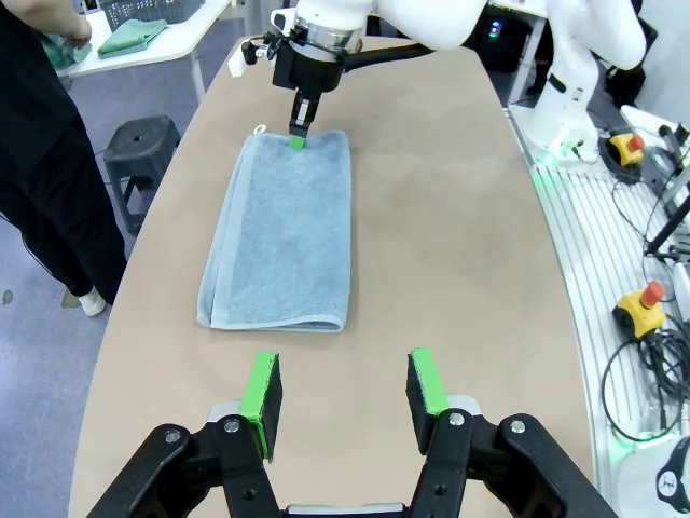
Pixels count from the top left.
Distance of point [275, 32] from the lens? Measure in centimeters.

44.8 centimeters.

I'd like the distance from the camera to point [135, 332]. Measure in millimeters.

425 millimeters.

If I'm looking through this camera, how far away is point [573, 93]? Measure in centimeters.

70.1 centimeters.

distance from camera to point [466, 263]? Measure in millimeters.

494 millimeters.

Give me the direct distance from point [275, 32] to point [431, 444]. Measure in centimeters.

51.4 centimeters.

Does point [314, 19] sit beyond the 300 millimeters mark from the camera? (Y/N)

Y.

